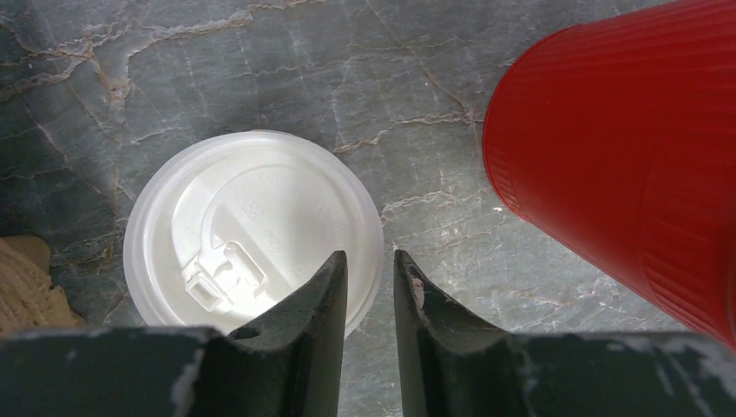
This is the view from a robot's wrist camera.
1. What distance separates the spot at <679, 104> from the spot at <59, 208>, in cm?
24.3 cm
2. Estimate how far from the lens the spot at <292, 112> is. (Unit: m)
0.179 m
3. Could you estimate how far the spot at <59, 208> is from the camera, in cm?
18.0 cm
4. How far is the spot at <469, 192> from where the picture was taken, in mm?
201 mm
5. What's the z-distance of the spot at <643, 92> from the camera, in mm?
96 mm
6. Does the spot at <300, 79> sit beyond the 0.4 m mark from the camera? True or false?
false
